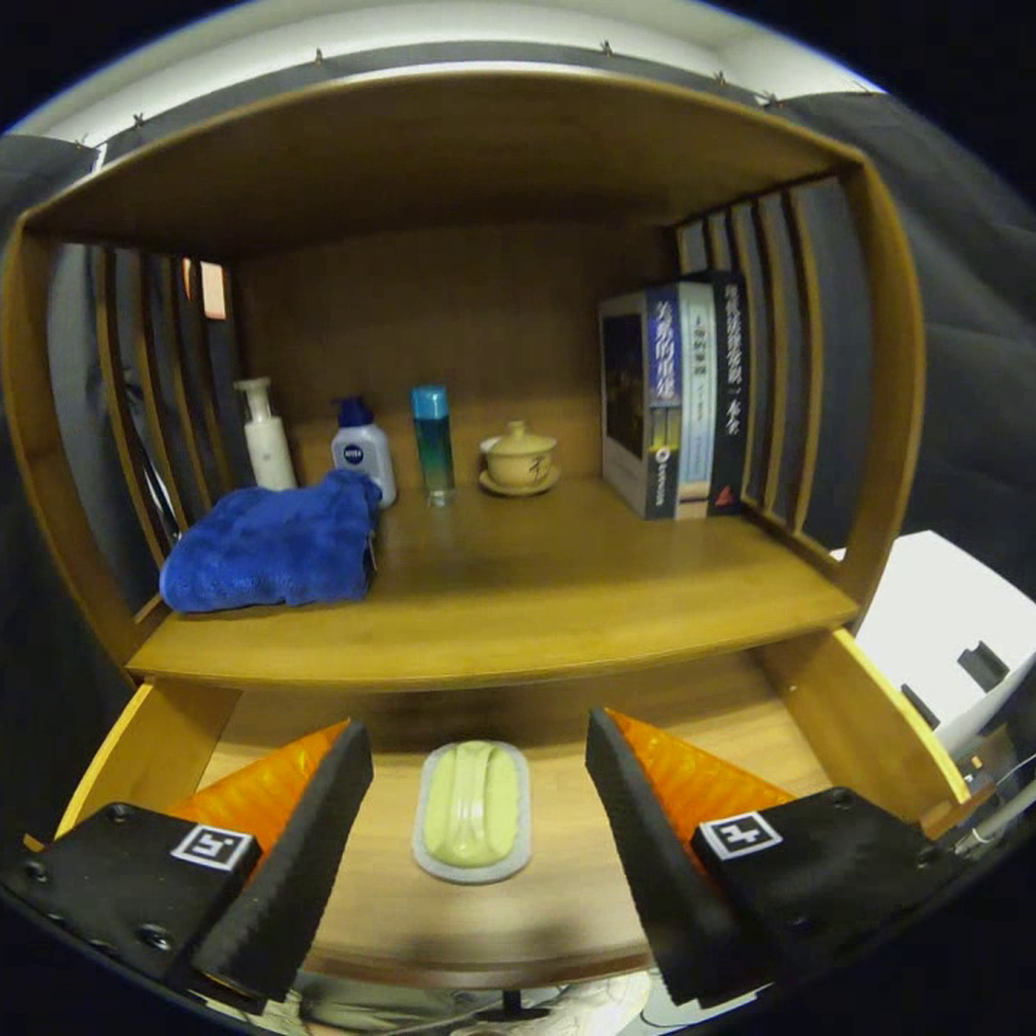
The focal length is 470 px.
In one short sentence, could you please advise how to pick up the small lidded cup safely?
Please lift it gently by its saucer and keep it level so the lid does not slide off.
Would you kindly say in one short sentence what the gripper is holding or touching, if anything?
The gripper is not holding anything, as its jaws are open and empty.
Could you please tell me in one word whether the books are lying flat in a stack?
No
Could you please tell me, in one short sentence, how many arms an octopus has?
An octopus has eight arms.
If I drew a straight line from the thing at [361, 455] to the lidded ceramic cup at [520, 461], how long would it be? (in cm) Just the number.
16.8
